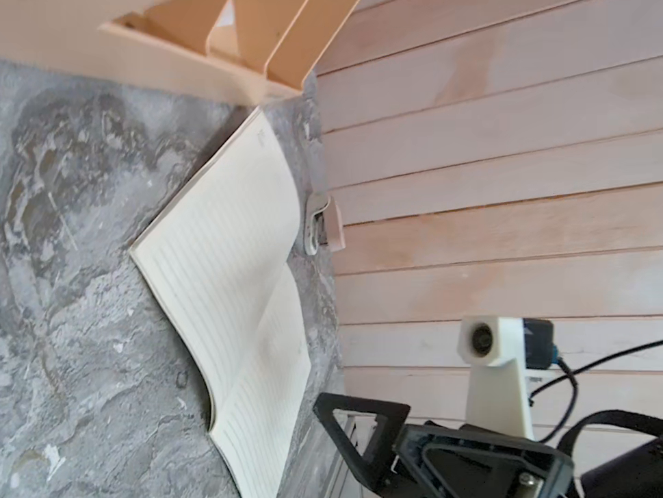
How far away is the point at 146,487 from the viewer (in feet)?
0.70

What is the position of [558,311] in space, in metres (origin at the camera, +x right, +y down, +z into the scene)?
(0.265, 0.079, 0.662)

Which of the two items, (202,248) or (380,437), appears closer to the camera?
(202,248)

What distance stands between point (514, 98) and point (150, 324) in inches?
20.76

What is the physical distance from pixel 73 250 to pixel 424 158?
532 millimetres

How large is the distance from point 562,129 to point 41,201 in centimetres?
59.1

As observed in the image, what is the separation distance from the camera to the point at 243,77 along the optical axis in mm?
271

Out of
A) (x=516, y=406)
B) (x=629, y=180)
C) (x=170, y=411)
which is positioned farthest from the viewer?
(x=629, y=180)

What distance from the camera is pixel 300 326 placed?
0.48 m

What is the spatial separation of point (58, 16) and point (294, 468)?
0.41m

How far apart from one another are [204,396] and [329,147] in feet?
1.48

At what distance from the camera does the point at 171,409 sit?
0.804ft

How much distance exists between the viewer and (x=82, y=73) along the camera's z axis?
0.20 m

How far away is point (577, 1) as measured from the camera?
0.60m

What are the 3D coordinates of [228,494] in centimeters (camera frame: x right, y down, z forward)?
(-7.2, 16.3, 30.4)

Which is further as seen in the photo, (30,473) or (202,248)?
(202,248)

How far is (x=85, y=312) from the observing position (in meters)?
0.18

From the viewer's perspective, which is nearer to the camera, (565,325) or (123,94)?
(123,94)

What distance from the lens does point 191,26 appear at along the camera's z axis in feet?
0.72

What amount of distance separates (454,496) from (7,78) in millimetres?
285

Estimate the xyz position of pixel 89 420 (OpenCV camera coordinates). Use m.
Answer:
(-0.107, 0.071, 0.179)

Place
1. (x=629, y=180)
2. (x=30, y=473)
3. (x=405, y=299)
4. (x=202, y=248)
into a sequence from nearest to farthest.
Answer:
(x=30, y=473), (x=202, y=248), (x=629, y=180), (x=405, y=299)

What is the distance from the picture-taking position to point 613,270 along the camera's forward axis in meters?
0.64
